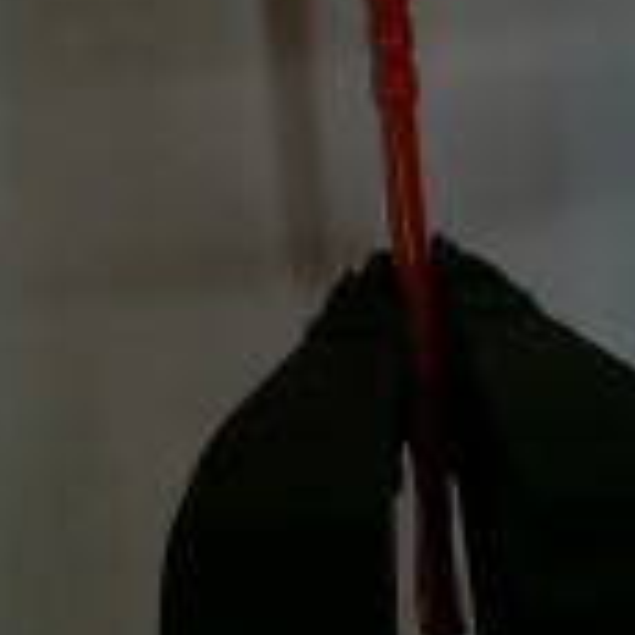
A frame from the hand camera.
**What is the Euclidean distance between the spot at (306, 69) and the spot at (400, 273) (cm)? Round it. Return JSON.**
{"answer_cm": 8}

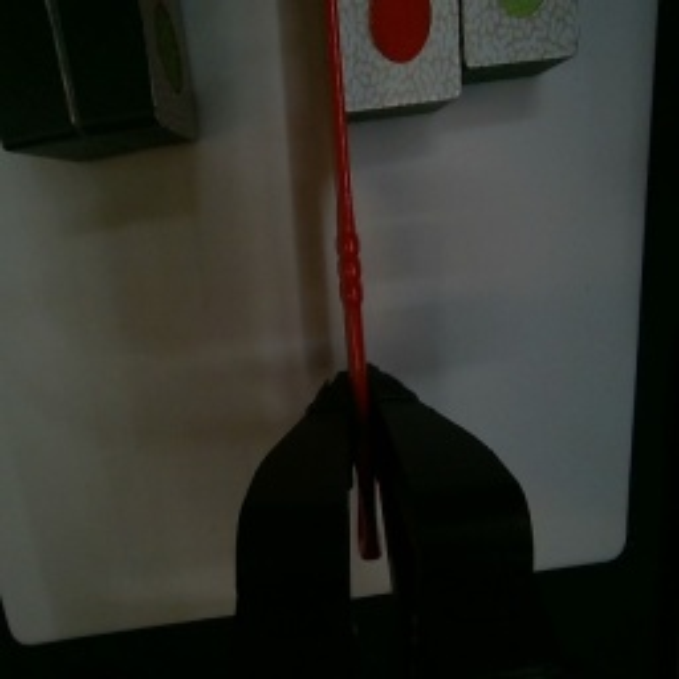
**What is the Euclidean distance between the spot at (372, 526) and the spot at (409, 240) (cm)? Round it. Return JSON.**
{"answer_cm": 8}

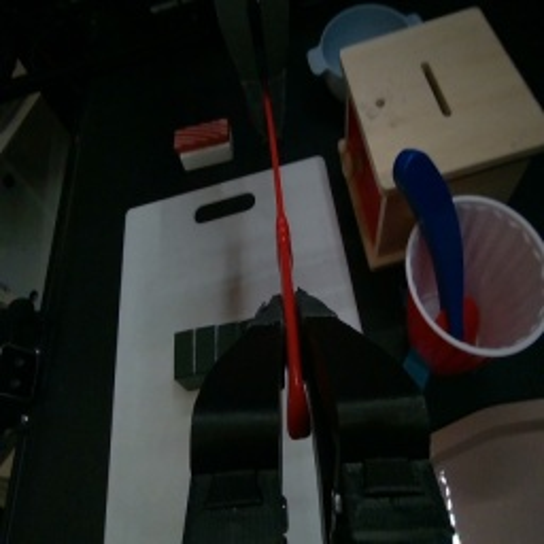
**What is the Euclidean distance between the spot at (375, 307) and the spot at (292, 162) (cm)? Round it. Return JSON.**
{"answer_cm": 18}

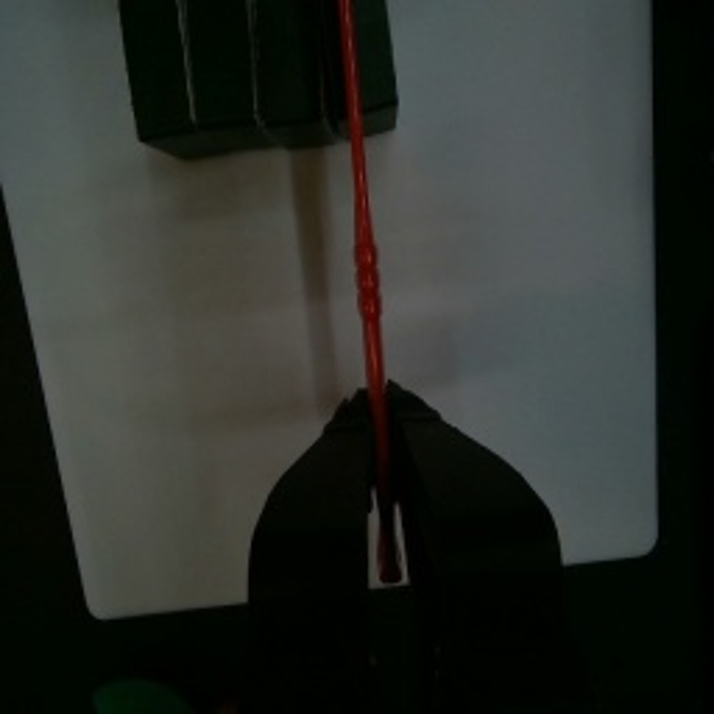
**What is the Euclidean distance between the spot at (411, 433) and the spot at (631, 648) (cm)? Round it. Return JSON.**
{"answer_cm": 17}

